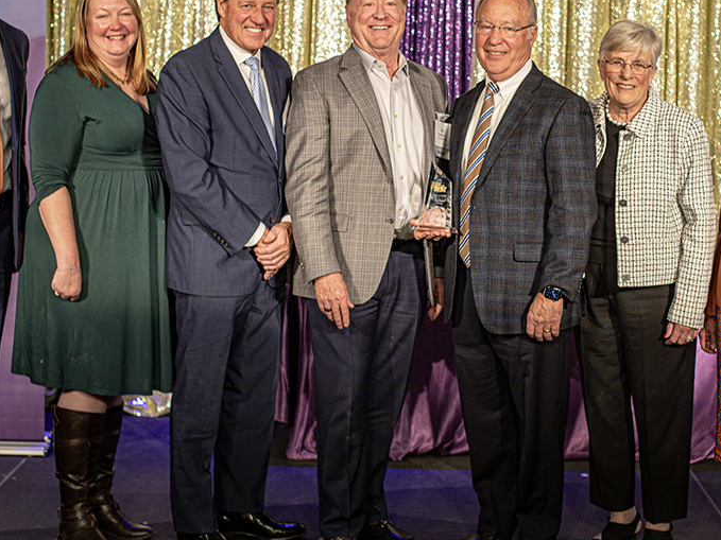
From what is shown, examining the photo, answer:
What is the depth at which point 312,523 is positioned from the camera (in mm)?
3233

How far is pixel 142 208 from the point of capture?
2806mm

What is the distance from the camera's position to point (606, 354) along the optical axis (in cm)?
289

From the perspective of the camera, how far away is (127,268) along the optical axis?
2.79 metres

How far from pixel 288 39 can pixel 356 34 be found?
1.85 meters

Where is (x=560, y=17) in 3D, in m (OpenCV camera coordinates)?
(0.99, -1.25, 4.48)

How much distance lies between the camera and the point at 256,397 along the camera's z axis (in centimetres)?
294

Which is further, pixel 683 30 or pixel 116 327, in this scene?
pixel 683 30

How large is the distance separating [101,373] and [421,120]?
125cm

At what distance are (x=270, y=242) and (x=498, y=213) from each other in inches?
26.9

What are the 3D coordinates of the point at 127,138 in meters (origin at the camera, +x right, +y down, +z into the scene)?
(-0.70, -0.40, 2.78)

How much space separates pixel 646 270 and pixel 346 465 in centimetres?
109

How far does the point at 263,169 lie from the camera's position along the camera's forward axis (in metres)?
2.77

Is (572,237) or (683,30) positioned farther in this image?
(683,30)

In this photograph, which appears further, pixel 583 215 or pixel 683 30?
pixel 683 30

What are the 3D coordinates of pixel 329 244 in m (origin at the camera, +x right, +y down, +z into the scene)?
(-0.09, -0.08, 2.70)

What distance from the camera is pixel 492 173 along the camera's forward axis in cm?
271

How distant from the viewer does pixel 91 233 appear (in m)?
2.77

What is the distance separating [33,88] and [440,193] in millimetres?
1947

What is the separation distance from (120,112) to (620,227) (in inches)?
61.0

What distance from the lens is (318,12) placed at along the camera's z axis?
453 centimetres
